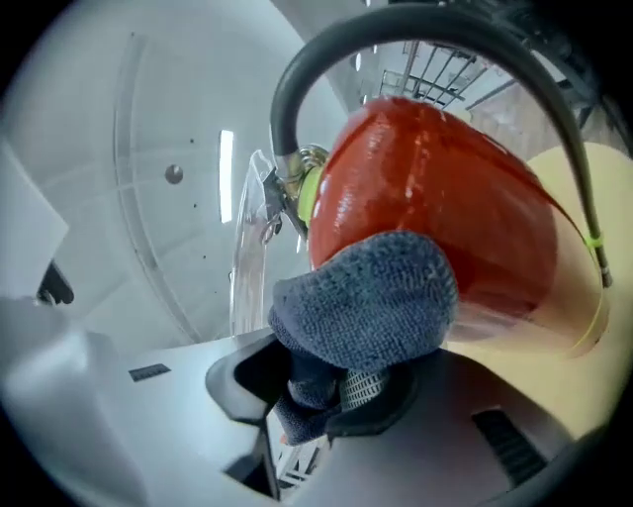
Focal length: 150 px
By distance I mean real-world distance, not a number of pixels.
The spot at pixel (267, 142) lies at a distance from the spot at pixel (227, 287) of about 13.2 feet.
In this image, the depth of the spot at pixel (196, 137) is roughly 5.4 feet.
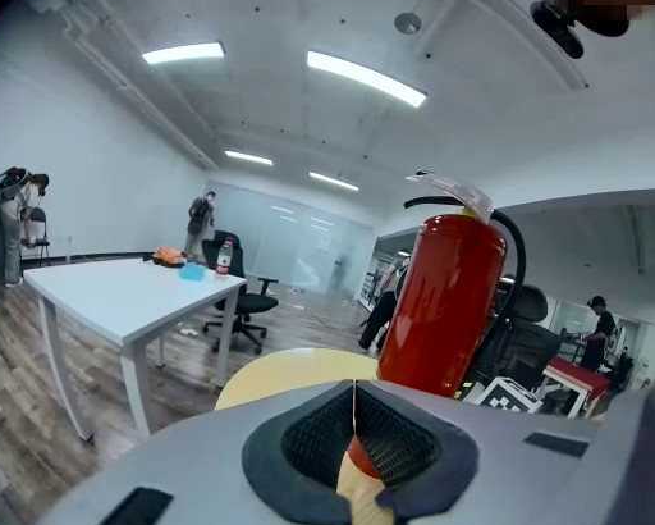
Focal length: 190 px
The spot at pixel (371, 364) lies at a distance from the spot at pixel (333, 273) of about 16.8 feet.
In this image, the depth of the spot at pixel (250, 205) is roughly 18.3 feet.
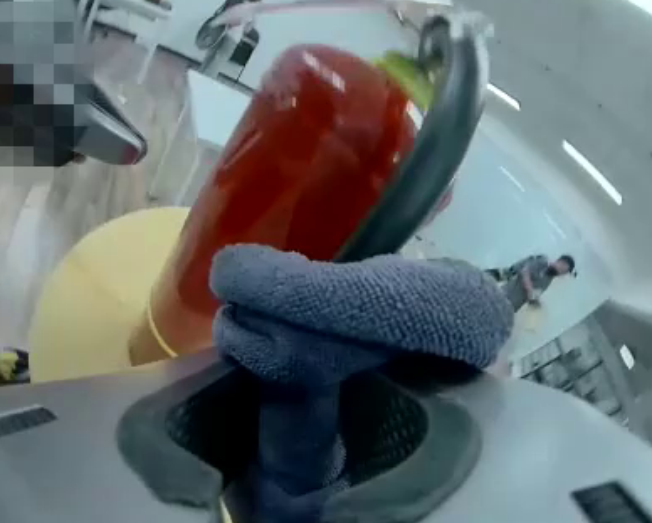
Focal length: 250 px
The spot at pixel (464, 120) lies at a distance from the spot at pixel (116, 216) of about 5.1 feet.
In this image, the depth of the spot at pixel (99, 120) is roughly 0.4 feet.
